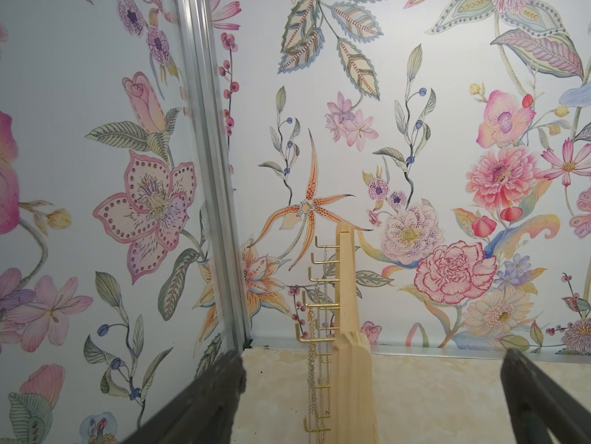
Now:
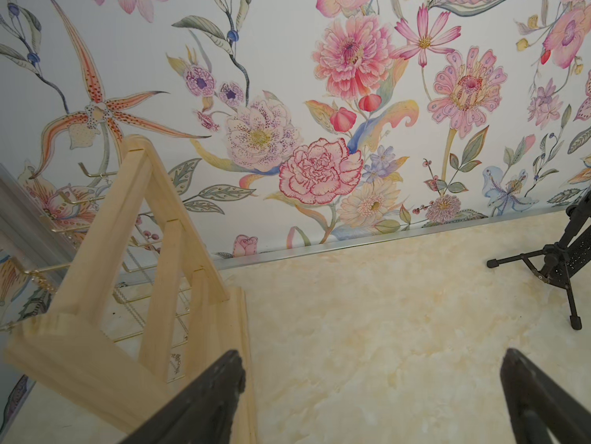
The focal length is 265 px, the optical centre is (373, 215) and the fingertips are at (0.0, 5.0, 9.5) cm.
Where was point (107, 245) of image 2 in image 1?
[352, 293]
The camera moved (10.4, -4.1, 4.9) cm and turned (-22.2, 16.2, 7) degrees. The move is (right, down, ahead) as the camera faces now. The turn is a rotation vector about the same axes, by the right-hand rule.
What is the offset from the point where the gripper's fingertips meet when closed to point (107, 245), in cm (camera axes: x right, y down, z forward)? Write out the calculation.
Same point in image 1: (352, 293)
Lens distortion: small
Corrected for the turn = (352, 293) rotated by (22.2, -16.2, -7) degrees = (278, 196)
Disparity in x = 278 - 107 = 171 px
Pixels from centre = 278 - 373 = -95 px
Depth = (focal length · move right - pixels from centre · move ahead) / disparity = (265 · 10.4 - (-95) · 4.9) / 171 = (2756 - (-465.5)) / 171 = 3221.5 / 171 = 18.8 cm
Right of the camera = (x - centre x) · depth / focal length = (107 - 373) · 18.8 / 265 = -18.9 cm
Down from the camera = (y - centre y) · depth / focal length = (245 - 215) · 18.8 / 265 = 2.1 cm
Offset = (right, down, depth) - fingertips = (-18.9, 2.1, 18.8) - (0.0, 5.0, 9.5) = (-18.9, -2.9, 9.3) cm
Would the fingertips close on that exact spot? no
